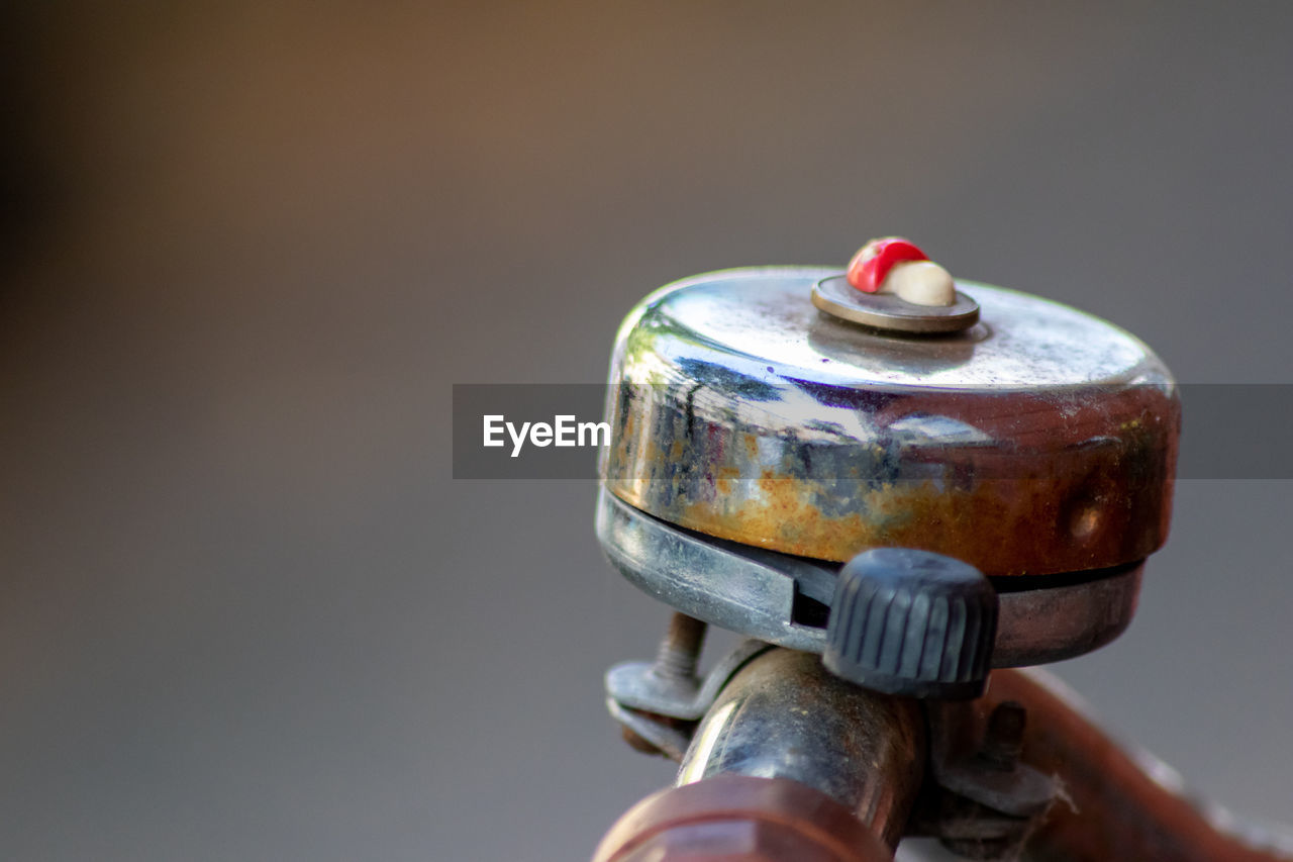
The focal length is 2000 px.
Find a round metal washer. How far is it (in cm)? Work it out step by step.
Position in the image: (892, 309)
Edges: (812, 296), (977, 321)
Size in pixels = sqrt((977 - 812)^2 + (321 - 296)^2) = 167 px
Actual size ≈ 1.8 cm
Depth = focal length * actual size / size in pixels = 2000 * 1.8 / 167 = 21.6 cm
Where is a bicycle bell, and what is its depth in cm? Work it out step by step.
Position in the image: (887, 466)
Edges: (613, 429), (1167, 502)
Size in pixels = sqrt((1167 - 613)^2 + (502 - 429)^2) = 559 px
Actual size ≈ 5.8 cm
Depth = focal length * actual size / size in pixels = 2000 * 5.8 / 559 = 20.8 cm
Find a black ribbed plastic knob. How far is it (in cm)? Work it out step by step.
Position in the image: (912, 624)
Edges: (830, 608), (993, 639)
Size in pixels = sqrt((993 - 830)^2 + (639 - 608)^2) = 166 px
Actual size ≈ 1.5 cm
Depth = focal length * actual size / size in pixels = 2000 * 1.5 / 166 = 18.1 cm
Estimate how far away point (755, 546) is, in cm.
20.7
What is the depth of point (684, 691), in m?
0.241
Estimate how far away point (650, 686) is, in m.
0.242
